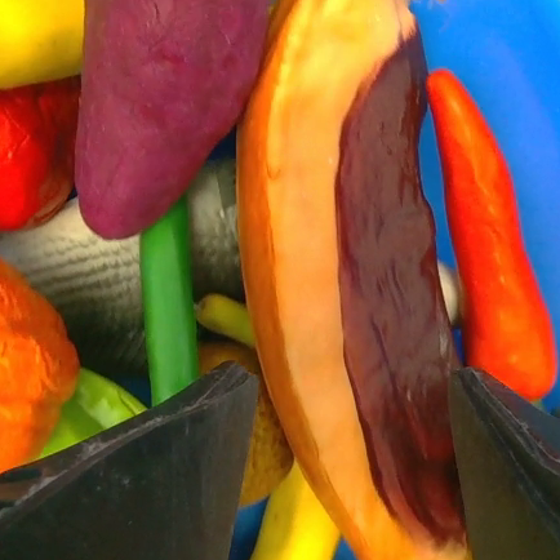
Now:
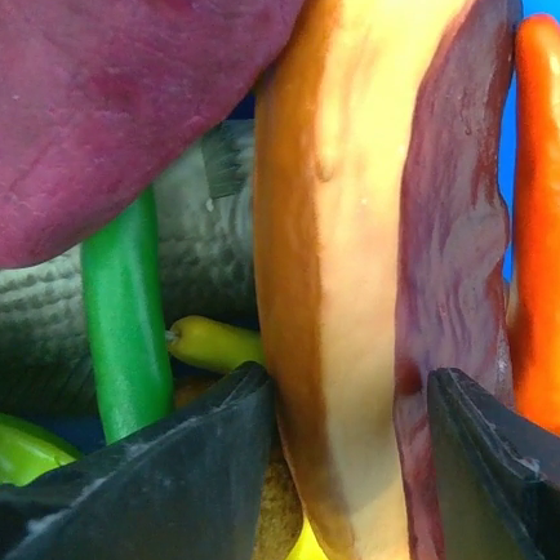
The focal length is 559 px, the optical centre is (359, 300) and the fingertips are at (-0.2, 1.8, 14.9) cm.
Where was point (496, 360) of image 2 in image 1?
[436, 326]
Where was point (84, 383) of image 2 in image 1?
[139, 350]
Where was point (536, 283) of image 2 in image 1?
[469, 267]
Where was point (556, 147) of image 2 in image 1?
[464, 162]
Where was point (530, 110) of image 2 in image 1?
[443, 139]
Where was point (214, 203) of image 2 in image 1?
[225, 211]
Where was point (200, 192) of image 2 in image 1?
[215, 204]
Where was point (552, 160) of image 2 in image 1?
[462, 172]
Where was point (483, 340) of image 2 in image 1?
[422, 309]
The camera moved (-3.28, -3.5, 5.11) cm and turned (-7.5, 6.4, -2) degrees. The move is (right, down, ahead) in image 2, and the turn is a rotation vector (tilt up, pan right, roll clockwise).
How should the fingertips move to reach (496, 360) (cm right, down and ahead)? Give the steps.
Same point in image 1: (436, 326)
Lens distortion: small
Corrected for the turn = (436, 326) rotated by (7.5, -6.4, 2) degrees = (373, 254)
Disparity in x = 373 - 496 = -123 px
Pixels from centre = 373 - 359 = 14 px
Depth = (focal length · move right - pixels from centre · move ahead) / disparity = (559 · (-3.28) - 14 · 5.11) / (-123) = (-1833.52 - 71.54) / (-123) = -1905.06 / (-123) = 15.5 cm
Right of the camera = (x - centre x) · depth / focal length = (496 - 359) · 15.5 / 559 = 3.8 cm
Down from the camera = (y - centre y) · depth / focal length = (360 - 300) · 15.5 / 559 = 1.7 cm
Offset = (right, down, depth) - fingertips = (3.8, 1.7, 15.5) - (-0.2, 1.8, 14.9) = (4.0, -0.1, 0.6) cm
Is that point where the fingertips would close? maybe
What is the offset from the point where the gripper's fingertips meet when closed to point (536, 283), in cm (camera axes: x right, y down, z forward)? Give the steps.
Same point in image 1: (469, 267)
Lens distortion: small
Corrected for the turn = (469, 267) rotated by (7.5, -6.4, 2) degrees = (409, 196)
Disparity in x = 409 - 536 = -127 px
Pixels from centre = 409 - 359 = 50 px
Depth = (focal length · move right - pixels from centre · move ahead) / disparity = (559 · (-3.28) - 50 · 5.11) / (-127) = (-1833.52 - 255.5) / (-127) = -2089.02 / (-127) = 16.4 cm
Right of the camera = (x - centre x) · depth / focal length = (536 - 359) · 16.4 / 559 = 5.2 cm
Down from the camera = (y - centre y) · depth / focal length = (283 - 300) · 16.4 / 559 = -0.5 cm
Offset = (right, down, depth) - fingertips = (5.2, -0.5, 16.4) - (-0.2, 1.8, 14.9) = (5.4, -2.3, 1.5) cm
Is that point where the fingertips would close? no
